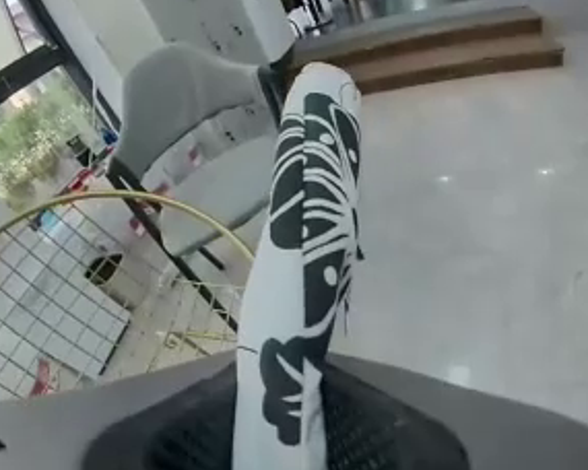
The camera is separated from point (271, 36) by 1.96 m.
The camera is separated from point (471, 36) by 1.58 m.
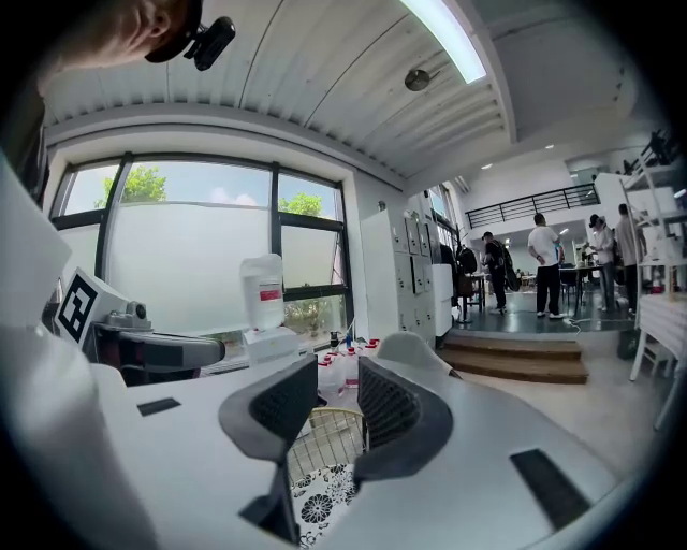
The camera is separated from point (439, 264) by 1.97 m.
The camera is separated from point (272, 229) by 1.54 m.
